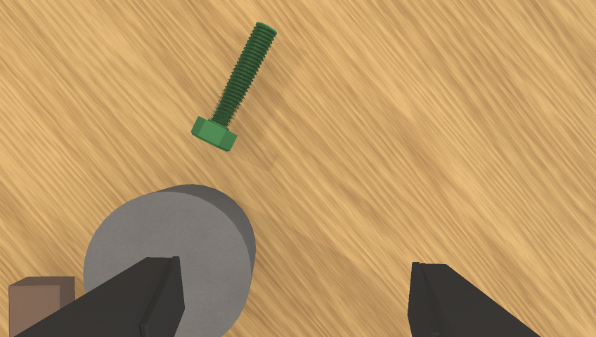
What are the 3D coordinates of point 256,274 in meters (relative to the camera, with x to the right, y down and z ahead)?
(-0.018, 0.046, 0.228)

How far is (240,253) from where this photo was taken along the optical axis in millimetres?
179

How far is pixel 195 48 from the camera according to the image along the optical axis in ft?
0.74

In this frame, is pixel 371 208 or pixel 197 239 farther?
pixel 371 208

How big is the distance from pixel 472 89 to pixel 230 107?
4.15 inches

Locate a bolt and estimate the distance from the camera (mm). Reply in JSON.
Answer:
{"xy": [235, 90], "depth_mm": 214}

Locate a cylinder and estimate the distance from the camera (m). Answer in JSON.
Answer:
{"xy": [190, 235], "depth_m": 0.178}

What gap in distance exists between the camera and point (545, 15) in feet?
0.76

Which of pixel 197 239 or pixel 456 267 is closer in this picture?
pixel 197 239

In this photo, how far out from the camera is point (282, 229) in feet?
0.75

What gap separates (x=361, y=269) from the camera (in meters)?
0.23

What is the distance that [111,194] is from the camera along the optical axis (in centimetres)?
22.5

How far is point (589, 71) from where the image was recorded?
233mm

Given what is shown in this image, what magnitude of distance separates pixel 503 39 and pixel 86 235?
7.83 inches

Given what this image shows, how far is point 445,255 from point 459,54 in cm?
8.8

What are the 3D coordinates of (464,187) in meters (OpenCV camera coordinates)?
(0.073, 0.008, 0.232)

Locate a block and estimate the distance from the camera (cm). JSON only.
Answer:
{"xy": [37, 300], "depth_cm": 20.7}

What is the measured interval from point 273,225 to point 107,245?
0.07 meters

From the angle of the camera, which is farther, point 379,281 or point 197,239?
point 379,281

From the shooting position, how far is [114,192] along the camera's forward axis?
22.5cm
